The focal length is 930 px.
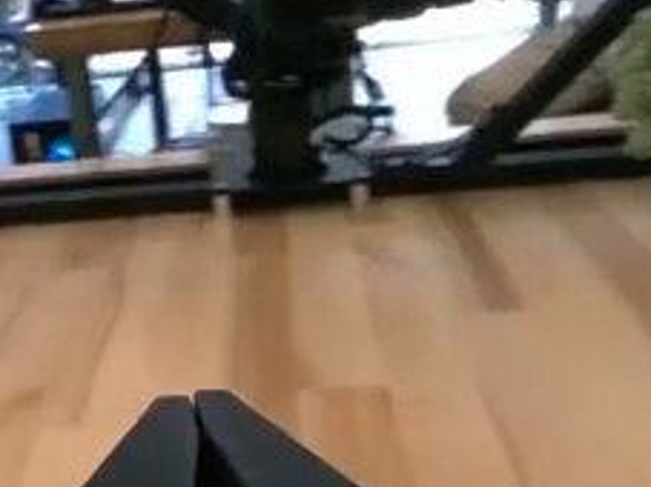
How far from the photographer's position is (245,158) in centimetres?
80.0

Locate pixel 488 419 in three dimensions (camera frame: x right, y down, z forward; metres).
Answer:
(0.072, 0.083, 0.460)

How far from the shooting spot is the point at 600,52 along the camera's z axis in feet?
2.51

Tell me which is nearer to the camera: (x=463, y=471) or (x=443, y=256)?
(x=463, y=471)

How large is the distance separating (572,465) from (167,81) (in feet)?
8.46

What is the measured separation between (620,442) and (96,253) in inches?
15.34

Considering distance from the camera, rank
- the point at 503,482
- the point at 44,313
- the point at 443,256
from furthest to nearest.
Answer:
1. the point at 443,256
2. the point at 44,313
3. the point at 503,482

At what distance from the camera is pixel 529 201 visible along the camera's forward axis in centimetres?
74.2

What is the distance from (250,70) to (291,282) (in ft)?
0.64

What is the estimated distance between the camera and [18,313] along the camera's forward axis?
1.924 feet

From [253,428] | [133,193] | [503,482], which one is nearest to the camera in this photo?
[253,428]

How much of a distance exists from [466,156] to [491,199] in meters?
0.04

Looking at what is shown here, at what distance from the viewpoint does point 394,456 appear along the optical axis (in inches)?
17.01

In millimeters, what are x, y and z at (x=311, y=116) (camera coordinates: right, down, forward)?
(-15, -100, 750)

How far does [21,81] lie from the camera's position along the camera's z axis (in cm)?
428.6

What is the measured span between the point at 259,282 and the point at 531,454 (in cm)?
23.9

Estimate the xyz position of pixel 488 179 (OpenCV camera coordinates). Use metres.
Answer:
(0.121, -0.050, 0.779)

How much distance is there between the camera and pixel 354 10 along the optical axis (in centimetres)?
58.2

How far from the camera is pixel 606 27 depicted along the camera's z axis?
0.76m

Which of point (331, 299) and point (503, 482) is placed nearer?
point (503, 482)

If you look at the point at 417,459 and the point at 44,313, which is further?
the point at 44,313

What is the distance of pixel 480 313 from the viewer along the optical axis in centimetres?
56.6

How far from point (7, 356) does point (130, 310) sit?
0.287 ft
